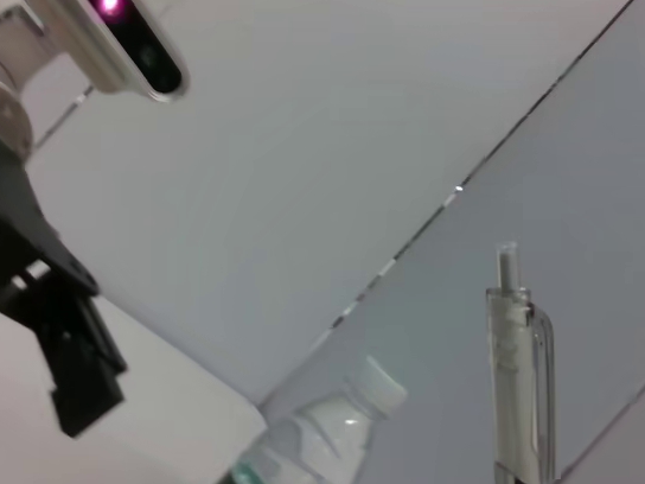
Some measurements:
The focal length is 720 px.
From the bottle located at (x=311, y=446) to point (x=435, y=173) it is 0.566 metres.
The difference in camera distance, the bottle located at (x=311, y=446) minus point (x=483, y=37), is -0.474 metres.
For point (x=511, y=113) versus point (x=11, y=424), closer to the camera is point (x=11, y=424).
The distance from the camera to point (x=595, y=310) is 0.636 metres.
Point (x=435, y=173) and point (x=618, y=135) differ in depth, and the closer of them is point (x=618, y=135).
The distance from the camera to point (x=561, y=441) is 0.577 metres.
